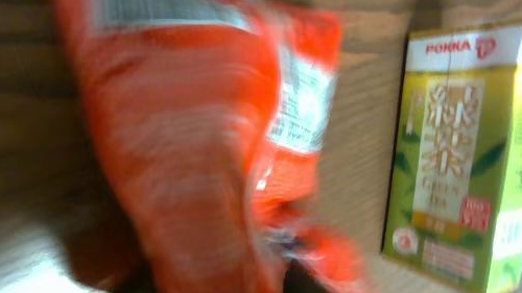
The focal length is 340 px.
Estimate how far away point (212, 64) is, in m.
0.101
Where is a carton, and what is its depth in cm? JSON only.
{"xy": [476, 82], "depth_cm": 15.8}
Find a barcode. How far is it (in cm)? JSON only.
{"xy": [127, 5], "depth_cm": 9.8}
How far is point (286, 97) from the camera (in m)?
0.130
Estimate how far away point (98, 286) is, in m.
0.123
